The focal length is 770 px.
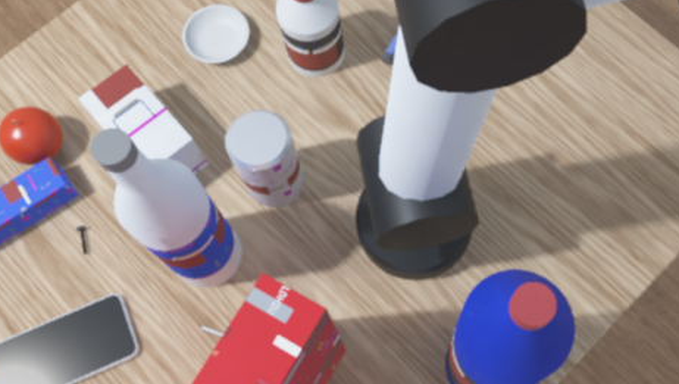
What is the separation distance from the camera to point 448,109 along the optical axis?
509 mm

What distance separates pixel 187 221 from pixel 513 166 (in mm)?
388

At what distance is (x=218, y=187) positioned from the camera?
89.3cm

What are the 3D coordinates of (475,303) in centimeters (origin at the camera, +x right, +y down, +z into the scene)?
(10.3, 8.5, 57.6)

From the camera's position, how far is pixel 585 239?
32.99 inches

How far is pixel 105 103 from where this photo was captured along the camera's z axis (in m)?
0.86

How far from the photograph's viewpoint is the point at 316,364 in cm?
69.0

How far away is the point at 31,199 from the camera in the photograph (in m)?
0.87

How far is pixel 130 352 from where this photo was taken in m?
0.83

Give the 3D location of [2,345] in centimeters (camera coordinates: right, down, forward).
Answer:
(-35.6, 16.2, 84.2)

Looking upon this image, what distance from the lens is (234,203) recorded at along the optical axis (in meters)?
0.89

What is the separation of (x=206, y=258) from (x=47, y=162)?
0.799 feet

